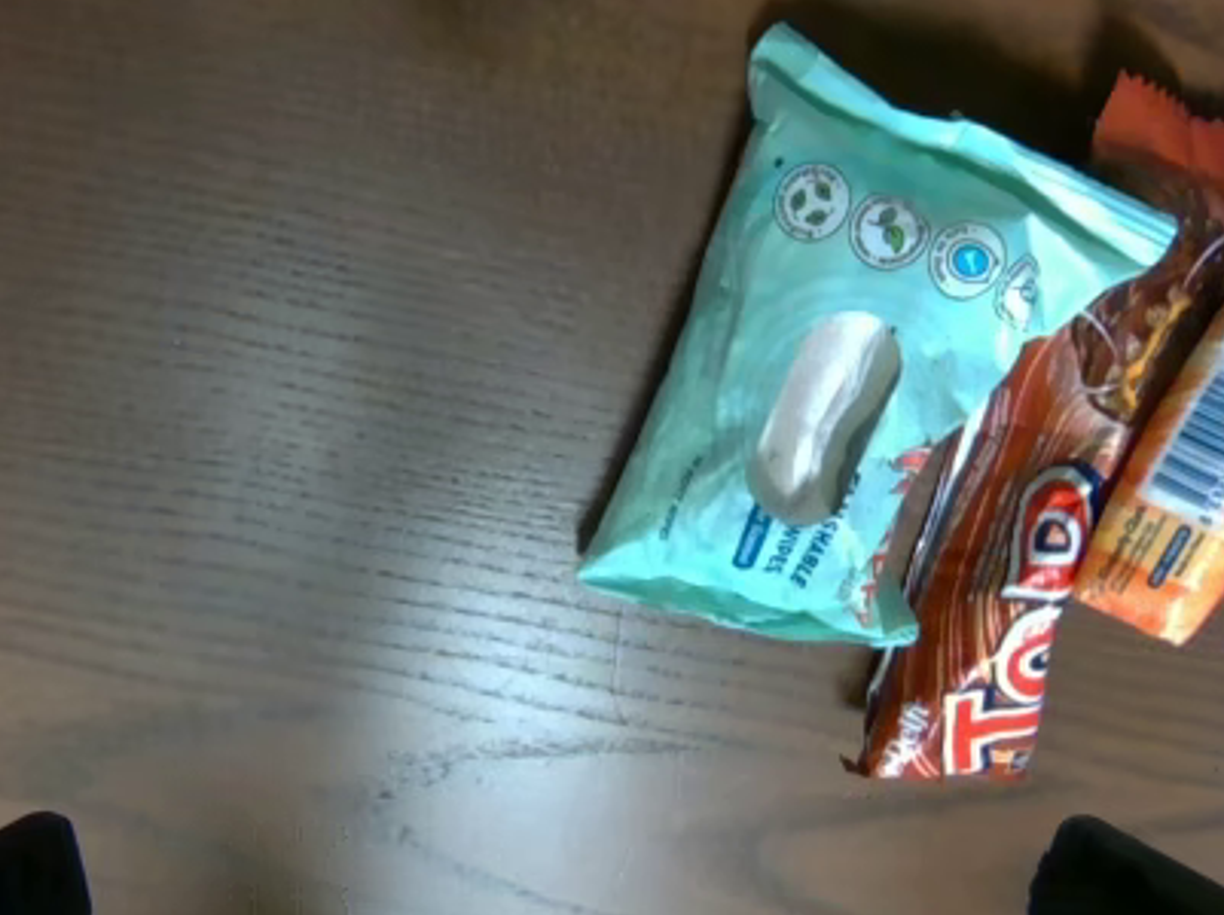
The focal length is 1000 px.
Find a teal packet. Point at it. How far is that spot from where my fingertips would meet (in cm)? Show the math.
Where the fingertips would meet: pixel (546, 871), depth ≈ 9.5 cm
Teal packet: pixel (911, 248), depth ≈ 17.9 cm
Forward = object depth - fingertip depth = 17.9 - 9.5 = 8.4 cm
Right of the fingertips ≈ 6.5 cm
Down from the fingertips ≈ -8.3 cm
Total distance = √(forward² + right² + down²) = √(8.4² + 6.5² + (-8.3)²) = 13.5 cm
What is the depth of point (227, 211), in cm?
20.8
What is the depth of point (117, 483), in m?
0.237
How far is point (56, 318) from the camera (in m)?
0.218
